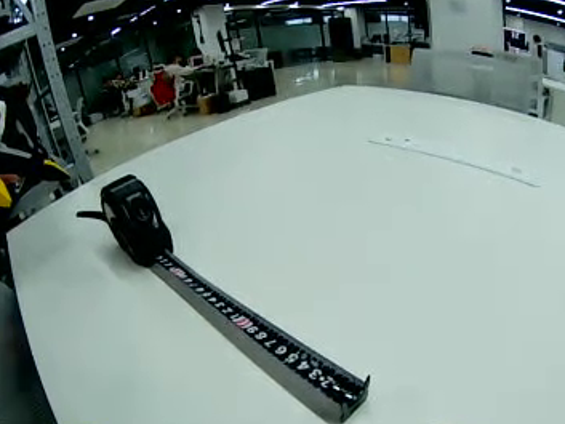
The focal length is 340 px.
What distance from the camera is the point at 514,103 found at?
939 mm

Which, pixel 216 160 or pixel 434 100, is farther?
pixel 434 100

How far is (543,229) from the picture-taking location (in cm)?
31.1

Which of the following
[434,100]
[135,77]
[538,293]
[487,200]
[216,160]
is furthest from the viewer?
[135,77]

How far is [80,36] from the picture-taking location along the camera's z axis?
5.016m

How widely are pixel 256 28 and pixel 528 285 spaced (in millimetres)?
6777

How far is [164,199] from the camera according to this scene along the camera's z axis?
1.566 feet

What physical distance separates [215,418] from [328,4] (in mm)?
7460

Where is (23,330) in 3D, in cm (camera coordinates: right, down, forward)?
(-30.4, 12.3, 29.2)

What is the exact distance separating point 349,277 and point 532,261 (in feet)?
0.631

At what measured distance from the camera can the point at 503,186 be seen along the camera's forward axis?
0.407 m

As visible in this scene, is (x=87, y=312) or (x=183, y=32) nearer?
(x=87, y=312)

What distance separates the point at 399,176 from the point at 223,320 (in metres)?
0.320

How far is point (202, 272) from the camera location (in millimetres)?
311

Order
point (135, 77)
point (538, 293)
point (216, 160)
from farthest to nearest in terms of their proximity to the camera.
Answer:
point (135, 77), point (216, 160), point (538, 293)

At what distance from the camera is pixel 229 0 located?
18.881 feet

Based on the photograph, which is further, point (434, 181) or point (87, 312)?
point (434, 181)

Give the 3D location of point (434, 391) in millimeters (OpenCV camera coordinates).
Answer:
(98, 108, 175)

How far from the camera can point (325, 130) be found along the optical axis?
26.67 inches

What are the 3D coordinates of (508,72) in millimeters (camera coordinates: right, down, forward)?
(787, -535, 933)

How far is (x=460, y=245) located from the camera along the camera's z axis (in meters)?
0.301

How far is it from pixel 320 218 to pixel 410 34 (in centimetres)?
663.0

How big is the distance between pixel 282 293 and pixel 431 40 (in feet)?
21.356
